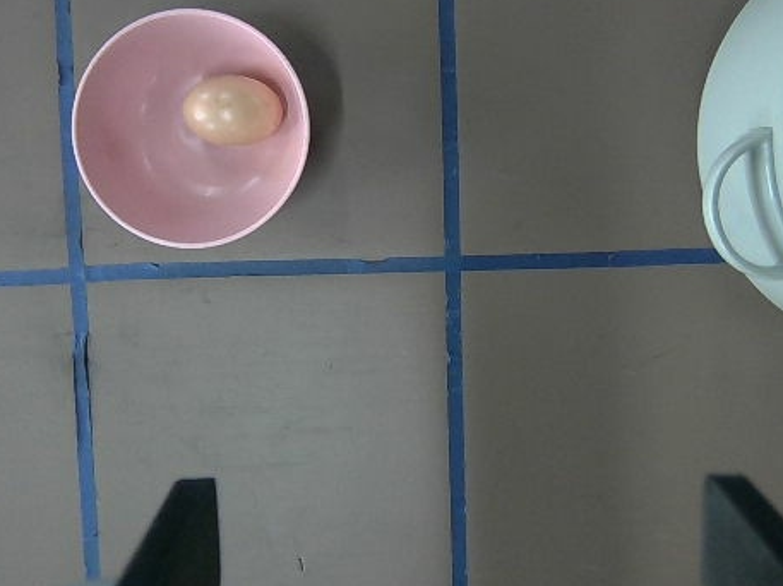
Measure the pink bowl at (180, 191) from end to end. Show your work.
True size: about 13.4 cm
Endpoints: (191, 9), (191, 247)
Size in the image = 247 - 9 = 238 px
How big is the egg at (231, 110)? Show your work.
True size: about 5.8 cm
Endpoints: (184, 110), (281, 110)
Size in the image = 281 - 184 = 97 px
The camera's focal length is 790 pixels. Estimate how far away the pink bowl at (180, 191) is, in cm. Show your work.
Distance = focal length * true size / size in the image = 790 * 13.4 / 238 = 44.5 cm
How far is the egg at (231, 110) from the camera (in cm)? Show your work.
Distance = focal length * true size / size in the image = 790 * 5.8 / 97 = 47.2 cm
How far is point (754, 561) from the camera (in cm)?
12.4
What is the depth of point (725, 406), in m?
0.500
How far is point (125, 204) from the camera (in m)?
0.462
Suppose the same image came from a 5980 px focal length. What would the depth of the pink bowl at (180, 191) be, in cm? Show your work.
Distance = focal length * true size / size in the image = 5980 * 13.4 / 238 = 336.7 cm
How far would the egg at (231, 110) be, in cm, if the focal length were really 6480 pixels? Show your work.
Distance = focal length * true size / size in the image = 6480 * 5.8 / 97 = 387.5 cm
